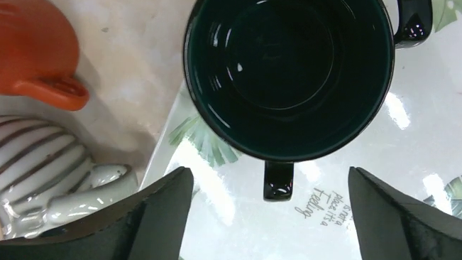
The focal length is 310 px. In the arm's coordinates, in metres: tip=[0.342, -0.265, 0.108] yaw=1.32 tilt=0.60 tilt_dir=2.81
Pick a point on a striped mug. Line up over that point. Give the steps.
Striped mug: pixel (37, 185)
Where the gripper would land: (268, 168)
Offset right in the image ≈ -0.129 m
Offset up in the image ≈ -0.015 m
Image right, in the arm's axes = (cos(yaw), sin(yaw)) = (cos(1.32), sin(1.32)) = (0.248, 0.969)
Image up, in the arm's axes = (-sin(yaw), cos(yaw)) = (-0.969, 0.248)
Move = offset right * image right + offset up * image up = -0.129 * (0.248, 0.969) + (-0.015) * (-0.969, 0.248) = (-0.017, -0.129) m
Goal = tip + move = (0.342, -0.265) + (-0.017, -0.129) = (0.325, -0.394) m
Distance to move = sqrt((-0.017)^2 + (-0.129)^2) = 0.130 m
Lined up to begin with (within 0.02 m)? 0.130 >= 0.02, so no
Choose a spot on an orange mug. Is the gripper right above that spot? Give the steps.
Orange mug: pixel (20, 42)
Where the gripper would land: (268, 168)
Offset right in the image ≈ -0.134 m
Offset up in the image ≈ 0.062 m
Image right, in the arm's axes = (cos(yaw), sin(yaw)) = (cos(1.32), sin(1.32)) = (0.248, 0.969)
Image up, in the arm's axes = (-sin(yaw), cos(yaw)) = (-0.969, 0.248)
Move = offset right * image right + offset up * image up = -0.134 * (0.248, 0.969) + 0.062 * (-0.969, 0.248) = (-0.093, -0.114) m
Goal = tip + move = (0.342, -0.265) + (-0.093, -0.114) = (0.249, -0.379) m
Distance to move = sqrt((-0.093)^2 + (-0.114)^2) = 0.147 m
Lined up (within 0.02 m)? 0.147 >= 0.02, so no
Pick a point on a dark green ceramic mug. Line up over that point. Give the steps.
Dark green ceramic mug: pixel (292, 42)
Where the gripper would land: (268, 168)
Offset right in the image ≈ 0.019 m
Offset up in the image ≈ 0.063 m
Image right, in the arm's axes = (cos(yaw), sin(yaw)) = (cos(1.32), sin(1.32)) = (0.248, 0.969)
Image up, in the arm's axes = (-sin(yaw), cos(yaw)) = (-0.969, 0.248)
Move = offset right * image right + offset up * image up = 0.019 * (0.248, 0.969) + 0.063 * (-0.969, 0.248) = (-0.056, 0.034) m
Goal = tip + move = (0.342, -0.265) + (-0.056, 0.034) = (0.286, -0.231) m
Distance to move = sqrt((-0.056)^2 + 0.034^2) = 0.066 m
Lined up to begin with (within 0.02 m)? 0.066 >= 0.02, so no
